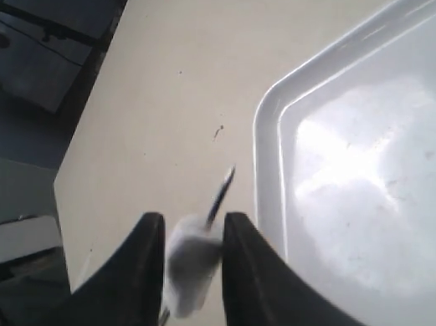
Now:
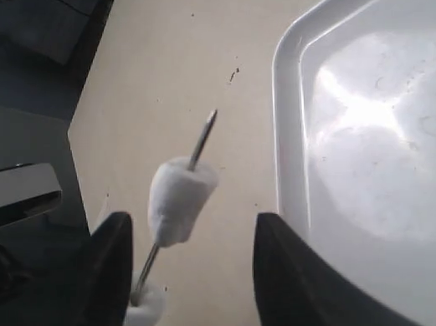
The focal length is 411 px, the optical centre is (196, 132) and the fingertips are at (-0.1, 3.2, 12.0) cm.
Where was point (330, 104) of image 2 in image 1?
[307, 166]
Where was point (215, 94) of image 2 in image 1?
[201, 149]
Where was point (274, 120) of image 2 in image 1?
[255, 179]
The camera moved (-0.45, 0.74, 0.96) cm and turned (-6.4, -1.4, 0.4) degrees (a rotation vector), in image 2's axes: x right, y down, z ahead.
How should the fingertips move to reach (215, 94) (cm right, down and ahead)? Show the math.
Same point in image 1: (201, 149)
Lens distortion: small
Corrected for the turn = (201, 149) rotated by (6.4, 1.4, -0.4) degrees = (211, 103)
Shift in y = 103 − 94 = 9 px, too small to triangulate
Estimated depth ≈ 35.7 cm
Right of the camera = (x − centre x) × depth ÷ focal length = (215 − 196) × 35.7 ÷ 411 = 1.7 cm
Down from the camera = (y − centre y) × depth ÷ focal length = (94 − 132) × 35.7 ÷ 411 = -3.3 cm
Offset = (right, down, depth) − fingertips = (1.7, -3.3, 35.7) − (-0.1, 3.2, 12.0) = (1.8, -6.5, 23.7) cm
Between the fingers? no
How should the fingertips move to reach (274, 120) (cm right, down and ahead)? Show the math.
Same point in image 1: (255, 179)
Lens distortion: small, but the parallax is too slight for a reliable depth
Estimated depth ≈ 26.5 cm
Right of the camera = (x − centre x) × depth ÷ focal length = (274 − 196) × 26.5 ÷ 411 = 5.0 cm
Down from the camera = (y − centre y) × depth ÷ focal length = (120 − 132) × 26.5 ÷ 411 = -0.8 cm
Offset = (right, down, depth) − fingertips = (5.0, -0.8, 26.5) − (-0.1, 3.2, 12.0) = (5.1, -4.0, 14.5) cm
Between the fingers? no
